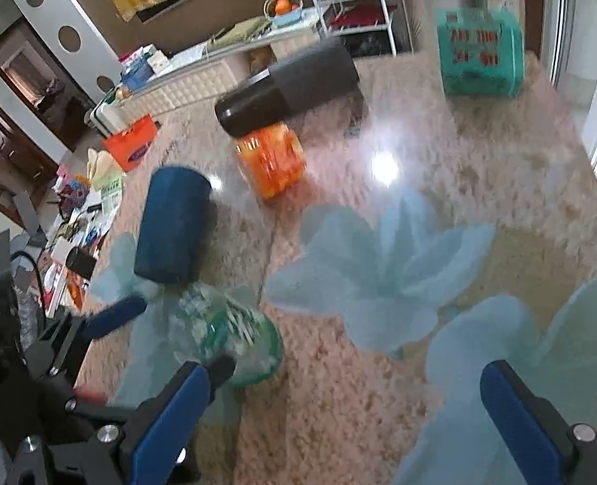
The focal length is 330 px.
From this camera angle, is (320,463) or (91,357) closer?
(320,463)

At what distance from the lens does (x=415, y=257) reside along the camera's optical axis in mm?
255

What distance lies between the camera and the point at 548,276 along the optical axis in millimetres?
200

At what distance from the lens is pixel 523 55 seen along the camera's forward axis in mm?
233

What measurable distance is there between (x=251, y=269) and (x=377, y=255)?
0.12 m

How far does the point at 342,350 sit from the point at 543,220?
0.676 ft

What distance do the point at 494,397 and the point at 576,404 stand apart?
0.511 feet

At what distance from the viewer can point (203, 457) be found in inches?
9.37

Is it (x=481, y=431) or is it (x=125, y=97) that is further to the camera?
(x=125, y=97)

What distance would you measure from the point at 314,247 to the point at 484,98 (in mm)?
268

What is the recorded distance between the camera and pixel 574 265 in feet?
0.63

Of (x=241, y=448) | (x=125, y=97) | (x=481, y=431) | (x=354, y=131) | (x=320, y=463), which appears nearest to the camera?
(x=481, y=431)

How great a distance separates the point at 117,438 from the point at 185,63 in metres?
2.19

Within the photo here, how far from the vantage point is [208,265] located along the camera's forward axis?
34.1 centimetres

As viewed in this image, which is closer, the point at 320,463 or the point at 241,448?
the point at 320,463

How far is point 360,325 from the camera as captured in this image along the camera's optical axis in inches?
9.67

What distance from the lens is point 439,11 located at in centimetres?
27.3

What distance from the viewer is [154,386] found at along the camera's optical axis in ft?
0.97

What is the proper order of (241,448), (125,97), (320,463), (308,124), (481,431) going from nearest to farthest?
(481,431)
(320,463)
(241,448)
(308,124)
(125,97)

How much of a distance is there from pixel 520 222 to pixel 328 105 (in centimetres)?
27.7

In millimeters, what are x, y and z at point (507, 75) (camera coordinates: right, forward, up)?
(204, 251, 179)

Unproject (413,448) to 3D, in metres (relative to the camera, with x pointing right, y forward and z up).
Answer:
(0.076, 0.184, -0.143)

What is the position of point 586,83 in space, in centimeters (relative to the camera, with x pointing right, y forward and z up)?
(130.9, 95.2, 81.7)
